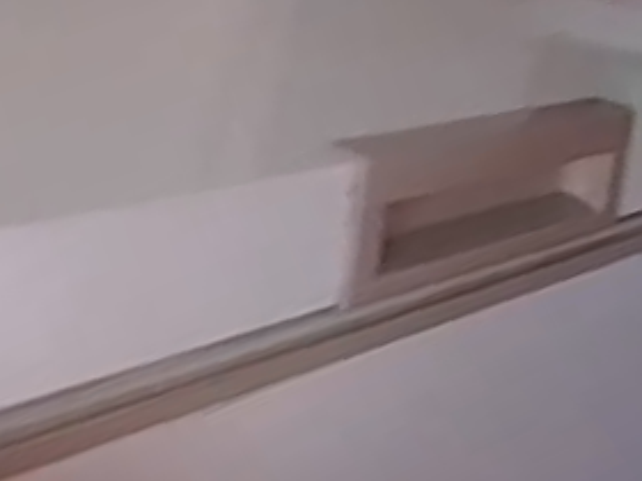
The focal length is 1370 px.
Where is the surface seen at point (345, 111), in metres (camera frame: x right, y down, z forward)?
(0.020, -0.108, 1.142)

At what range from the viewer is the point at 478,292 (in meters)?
0.488

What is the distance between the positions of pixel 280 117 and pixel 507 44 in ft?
0.654

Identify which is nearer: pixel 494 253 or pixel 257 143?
pixel 494 253

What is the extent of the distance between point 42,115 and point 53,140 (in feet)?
0.077

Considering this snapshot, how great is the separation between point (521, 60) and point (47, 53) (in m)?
0.398

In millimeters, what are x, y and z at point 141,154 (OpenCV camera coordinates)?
(-153, -73, 1162)

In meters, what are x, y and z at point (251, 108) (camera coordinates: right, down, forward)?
(-0.059, -0.112, 1.159)

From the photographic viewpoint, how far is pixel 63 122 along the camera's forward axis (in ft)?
3.782

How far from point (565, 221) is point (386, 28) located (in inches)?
26.59

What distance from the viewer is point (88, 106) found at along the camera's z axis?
117.6cm

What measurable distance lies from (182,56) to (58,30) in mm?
111

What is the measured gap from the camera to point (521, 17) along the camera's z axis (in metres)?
1.072

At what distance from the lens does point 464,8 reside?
1.104 m

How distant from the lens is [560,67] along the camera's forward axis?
107.2 cm

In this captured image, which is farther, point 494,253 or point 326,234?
point 494,253

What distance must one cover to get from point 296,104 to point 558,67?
0.220 metres

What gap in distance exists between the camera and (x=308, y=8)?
118.6 centimetres

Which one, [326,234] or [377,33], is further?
[377,33]

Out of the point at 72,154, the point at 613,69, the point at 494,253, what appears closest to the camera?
the point at 494,253

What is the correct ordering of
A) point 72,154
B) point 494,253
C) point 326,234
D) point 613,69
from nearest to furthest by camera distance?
1. point 326,234
2. point 494,253
3. point 613,69
4. point 72,154

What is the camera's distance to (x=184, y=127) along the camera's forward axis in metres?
1.184

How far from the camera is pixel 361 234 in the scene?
42.0cm
